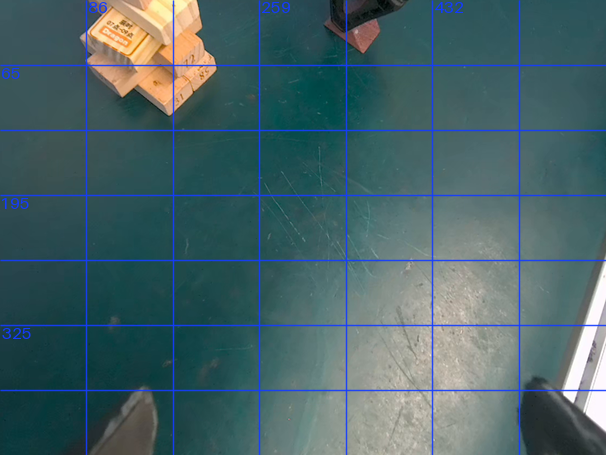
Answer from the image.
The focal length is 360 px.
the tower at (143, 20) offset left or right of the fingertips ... left 10.2 centimeters
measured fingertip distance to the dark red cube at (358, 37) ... 25.7 centimeters
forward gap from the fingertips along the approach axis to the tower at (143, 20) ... 15.6 centimeters
